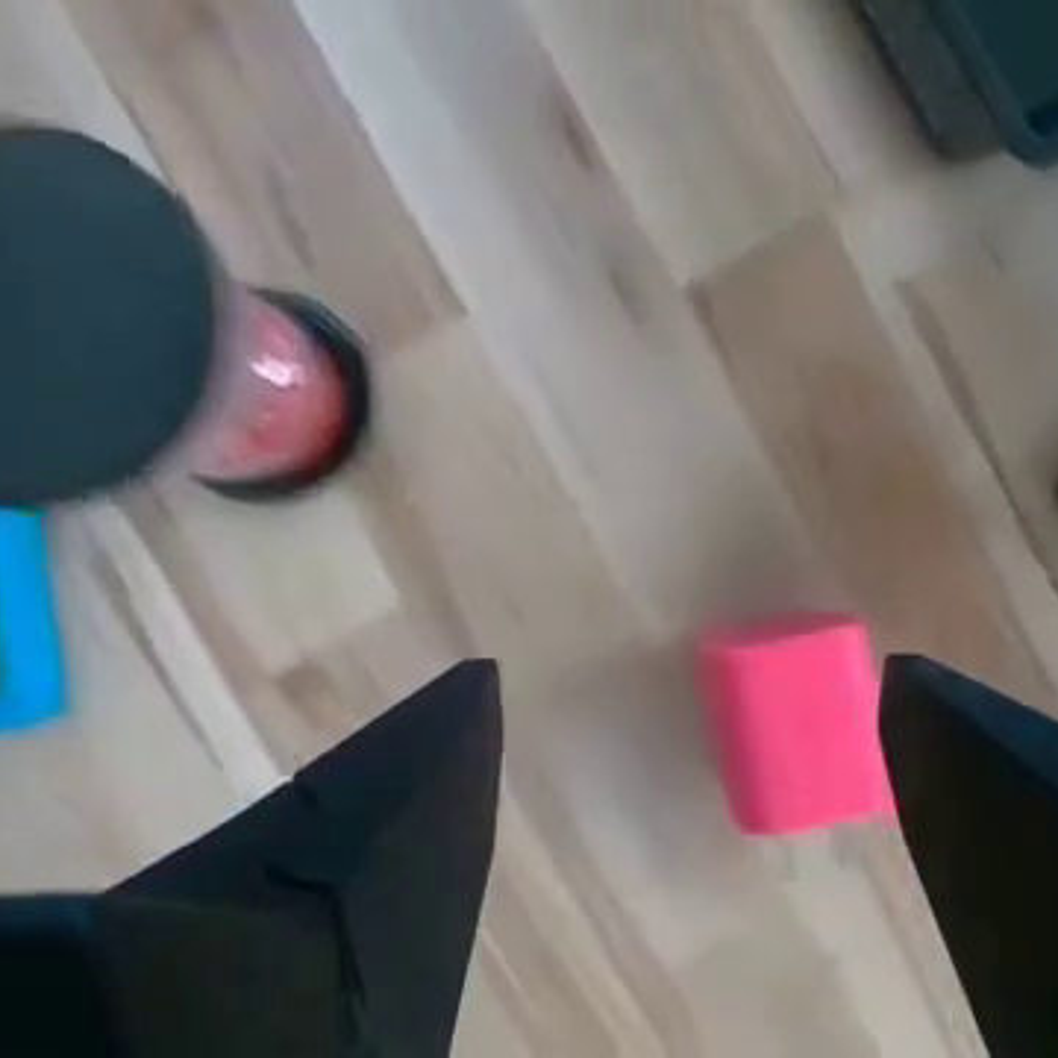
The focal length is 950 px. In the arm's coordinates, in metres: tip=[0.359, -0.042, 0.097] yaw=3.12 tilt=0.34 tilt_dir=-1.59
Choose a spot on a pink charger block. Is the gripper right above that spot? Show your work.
Pink charger block: pixel (786, 671)
Where the gripper would land: (668, 600)
Gap right in the image ≈ 0.021 m
Gap up in the image ≈ -0.011 m
Image right, in the arm's axes = (cos(yaw), sin(yaw)) = (cos(3.12), sin(3.12)) = (-1.000, 0.022)
Image up, in the arm's axes = (-sin(yaw), cos(yaw)) = (-0.022, -1.000)
Move = gap right · image right + gap up · image up = 0.021 · (-1.000, 0.022) + (-0.011) · (-0.022, -1.000) = (-0.021, 0.011) m
Goal = tip + move = (0.359, -0.042) + (-0.021, 0.011) = (0.338, -0.031) m
Distance to move = √((-0.021)² + 0.011²) = 0.024 m
Lined up (within 0.02 m)? 0.024 ≥ 0.02, so no
